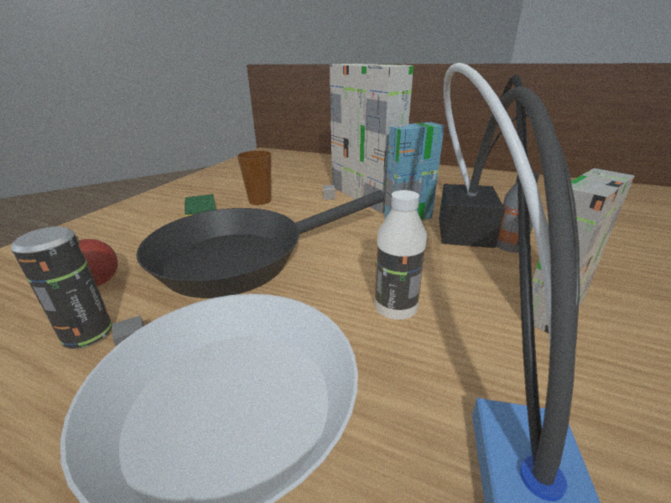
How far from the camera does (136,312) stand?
46.4 centimetres

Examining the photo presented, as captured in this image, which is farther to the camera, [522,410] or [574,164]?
[574,164]

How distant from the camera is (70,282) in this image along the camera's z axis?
1.211ft

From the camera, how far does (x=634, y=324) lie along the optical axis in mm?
429

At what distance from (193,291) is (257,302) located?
0.112 metres

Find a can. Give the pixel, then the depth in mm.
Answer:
[64,286], 366 mm

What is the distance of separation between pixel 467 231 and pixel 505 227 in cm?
5.8

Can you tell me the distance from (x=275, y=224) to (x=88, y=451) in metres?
0.417

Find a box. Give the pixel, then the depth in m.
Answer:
(414,163), 0.634 m

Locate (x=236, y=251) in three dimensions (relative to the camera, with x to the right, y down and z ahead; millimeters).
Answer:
(-166, 1, 592)

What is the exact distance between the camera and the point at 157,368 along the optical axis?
369 millimetres

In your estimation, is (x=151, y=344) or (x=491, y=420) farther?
(x=151, y=344)

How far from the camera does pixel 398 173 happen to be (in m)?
0.631

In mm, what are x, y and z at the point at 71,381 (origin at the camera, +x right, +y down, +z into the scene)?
(-273, 134, 367)

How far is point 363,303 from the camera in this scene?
474mm

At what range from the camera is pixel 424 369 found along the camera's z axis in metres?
0.374

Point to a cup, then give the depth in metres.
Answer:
[257, 175], 0.744 metres

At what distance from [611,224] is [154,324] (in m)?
0.509

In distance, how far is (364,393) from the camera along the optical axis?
0.348 m

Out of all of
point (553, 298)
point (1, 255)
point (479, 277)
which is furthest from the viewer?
point (1, 255)
